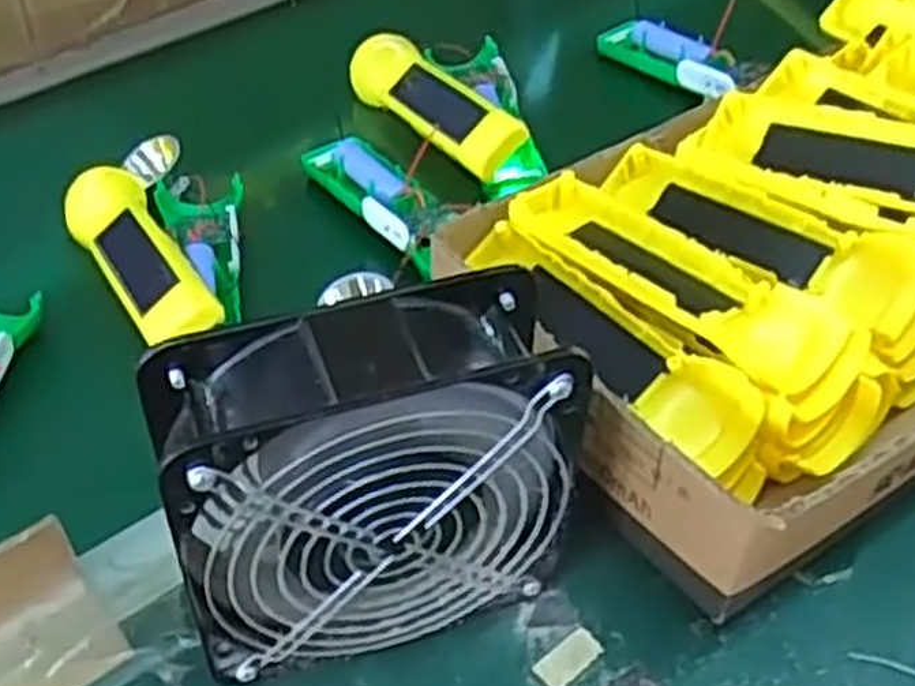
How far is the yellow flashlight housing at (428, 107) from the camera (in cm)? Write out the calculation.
Opposite edges: (355, 48), (509, 157)
Actual span ≈ 12.7 cm
Span in pixels = sqrt((509 - 355)^2 + (157 - 48)^2) = 189 px
Focal length ≈ 1050 px
Distance from the camera = focal length * actual span / span in pixels = 1050 * 12.7 / 189 = 70.6 cm
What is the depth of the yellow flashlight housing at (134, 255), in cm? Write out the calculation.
Opposite edges: (82, 171), (187, 334)
Actual span ≈ 11.0 cm
Span in pixels = sqrt((187 - 82)^2 + (334 - 171)^2) = 194 px
Distance from the camera = focal length * actual span / span in pixels = 1050 * 11.0 / 194 = 59.5 cm
